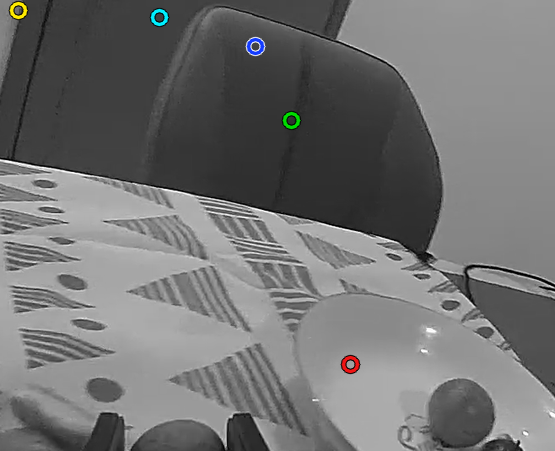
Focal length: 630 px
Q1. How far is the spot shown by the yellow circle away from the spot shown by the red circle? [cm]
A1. 145.1 centimeters.

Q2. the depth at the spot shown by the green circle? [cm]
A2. 86.6 centimeters.

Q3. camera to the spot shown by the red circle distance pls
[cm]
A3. 37.7 centimeters.

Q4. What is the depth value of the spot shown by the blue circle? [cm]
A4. 80.4 centimeters.

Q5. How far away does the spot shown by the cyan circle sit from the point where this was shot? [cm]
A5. 162.4 centimeters.

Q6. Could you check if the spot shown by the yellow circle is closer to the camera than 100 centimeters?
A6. No.

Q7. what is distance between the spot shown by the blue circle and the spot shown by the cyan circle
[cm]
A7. 93.0 centimeters.

